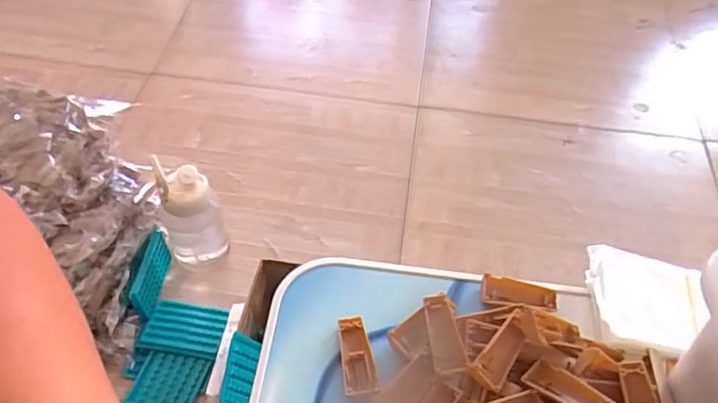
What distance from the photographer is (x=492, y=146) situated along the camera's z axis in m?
1.16

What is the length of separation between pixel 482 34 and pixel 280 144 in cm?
58.3

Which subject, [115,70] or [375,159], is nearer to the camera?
[375,159]

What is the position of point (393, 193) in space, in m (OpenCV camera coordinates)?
(0.065, -0.015, 1.095)

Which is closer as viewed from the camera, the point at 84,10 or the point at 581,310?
the point at 581,310

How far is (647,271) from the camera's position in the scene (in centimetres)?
38.4

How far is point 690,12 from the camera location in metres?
1.46

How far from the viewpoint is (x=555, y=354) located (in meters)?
0.35

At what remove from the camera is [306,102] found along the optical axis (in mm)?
1234

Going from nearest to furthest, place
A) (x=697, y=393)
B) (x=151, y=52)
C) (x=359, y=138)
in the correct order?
(x=697, y=393) → (x=359, y=138) → (x=151, y=52)

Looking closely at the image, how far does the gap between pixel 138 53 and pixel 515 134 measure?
2.830ft

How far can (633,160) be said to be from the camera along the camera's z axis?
115.2 centimetres

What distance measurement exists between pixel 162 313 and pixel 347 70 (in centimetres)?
66.6

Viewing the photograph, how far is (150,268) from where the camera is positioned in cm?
91.5

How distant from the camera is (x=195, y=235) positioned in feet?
2.98

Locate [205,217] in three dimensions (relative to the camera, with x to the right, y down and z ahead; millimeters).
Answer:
(-237, 24, 890)

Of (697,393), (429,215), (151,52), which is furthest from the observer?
(151,52)

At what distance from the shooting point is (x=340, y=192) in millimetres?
1087

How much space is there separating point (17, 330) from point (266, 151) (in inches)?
36.85

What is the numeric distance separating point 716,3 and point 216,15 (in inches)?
49.02

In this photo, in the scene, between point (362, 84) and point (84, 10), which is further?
point (84, 10)

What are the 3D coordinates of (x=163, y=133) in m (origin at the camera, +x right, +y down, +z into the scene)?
(-0.398, -0.139, 1.174)

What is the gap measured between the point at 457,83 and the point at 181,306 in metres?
0.76
